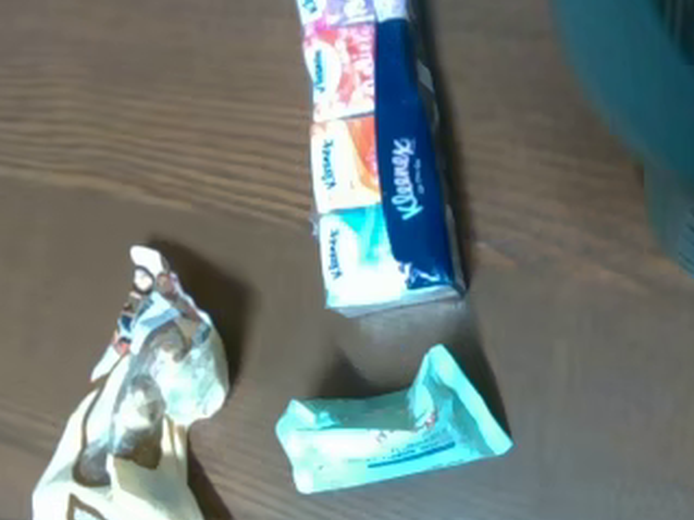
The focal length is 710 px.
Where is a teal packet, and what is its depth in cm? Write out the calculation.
Position in the image: (357, 440)
Opposite edges: (291, 462), (478, 397)
Apparent span = √((478 - 291)² + (462 - 397)²) = 198 px
Actual span ≈ 11.3 cm
Distance = focal length × actual span / apparent span = 710 × 11.3 / 198 = 40.5 cm
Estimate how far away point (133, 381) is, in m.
0.44
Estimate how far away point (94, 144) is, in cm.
52.5
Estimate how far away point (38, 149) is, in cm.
54.1
